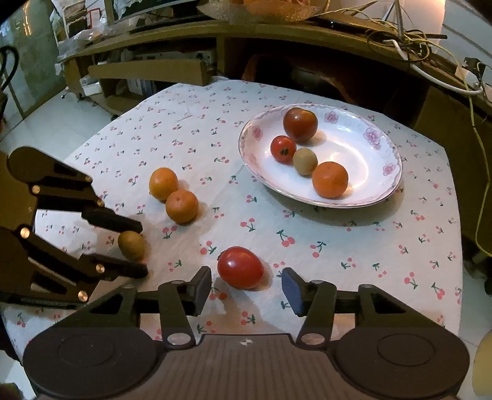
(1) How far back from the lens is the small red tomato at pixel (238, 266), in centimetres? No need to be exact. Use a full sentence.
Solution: The distance from the camera to the small red tomato at pixel (238, 266) is 15 centimetres.
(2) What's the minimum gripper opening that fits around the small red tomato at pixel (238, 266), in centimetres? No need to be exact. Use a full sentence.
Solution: Edge to edge, the small red tomato at pixel (238, 266) spans 3 centimetres.
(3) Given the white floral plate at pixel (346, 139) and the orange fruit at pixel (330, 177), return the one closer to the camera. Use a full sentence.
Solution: Comparing the white floral plate at pixel (346, 139) with the orange fruit at pixel (330, 177), the nearer to the camera is the orange fruit.
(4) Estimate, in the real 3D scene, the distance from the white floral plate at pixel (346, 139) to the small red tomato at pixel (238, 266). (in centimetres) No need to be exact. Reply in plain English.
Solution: Straight-line distance, the white floral plate at pixel (346, 139) to the small red tomato at pixel (238, 266): 22 centimetres.
